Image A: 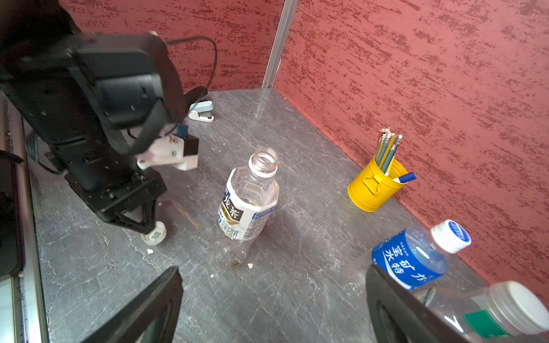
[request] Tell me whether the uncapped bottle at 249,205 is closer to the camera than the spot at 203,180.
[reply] yes
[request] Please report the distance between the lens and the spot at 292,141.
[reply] 24.1 inches
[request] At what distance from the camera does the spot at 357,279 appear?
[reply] 14.2 inches
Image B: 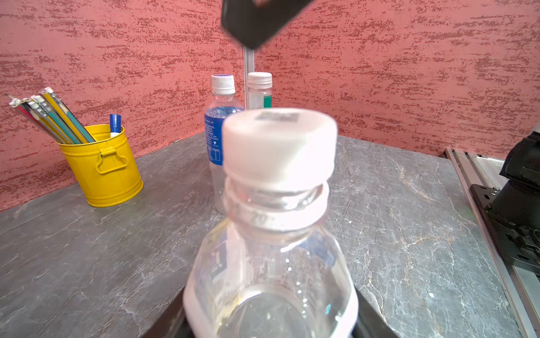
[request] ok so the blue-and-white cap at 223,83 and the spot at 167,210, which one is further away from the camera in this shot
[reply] the spot at 167,210
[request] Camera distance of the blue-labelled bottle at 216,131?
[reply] 10.3 inches
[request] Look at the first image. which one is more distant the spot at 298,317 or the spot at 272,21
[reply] the spot at 272,21
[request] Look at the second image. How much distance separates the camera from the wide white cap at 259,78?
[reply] 11.8 inches
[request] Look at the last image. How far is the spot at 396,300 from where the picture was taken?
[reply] 8.9 inches
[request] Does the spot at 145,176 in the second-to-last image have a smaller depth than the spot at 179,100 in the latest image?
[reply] yes
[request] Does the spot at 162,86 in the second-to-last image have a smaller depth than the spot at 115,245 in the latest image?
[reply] yes
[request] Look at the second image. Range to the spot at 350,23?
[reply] 23.1 inches
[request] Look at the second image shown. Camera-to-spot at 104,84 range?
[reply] 17.0 inches
